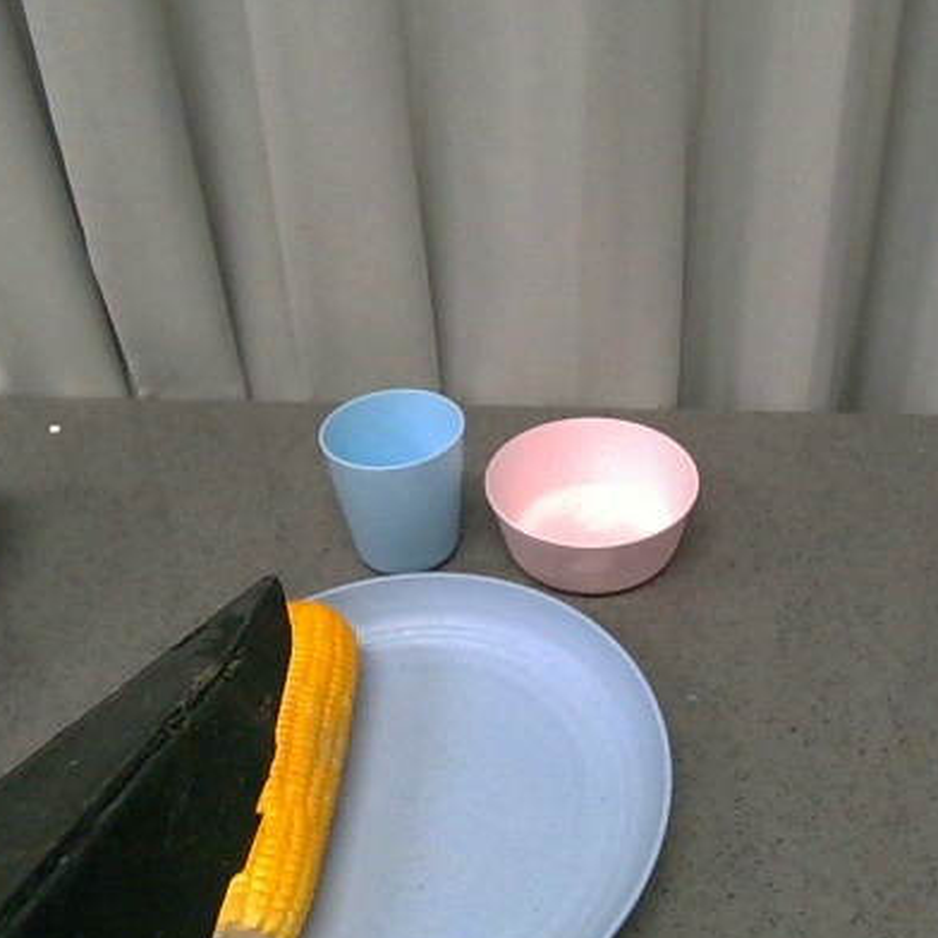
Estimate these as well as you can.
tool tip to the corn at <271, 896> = 305 millimetres
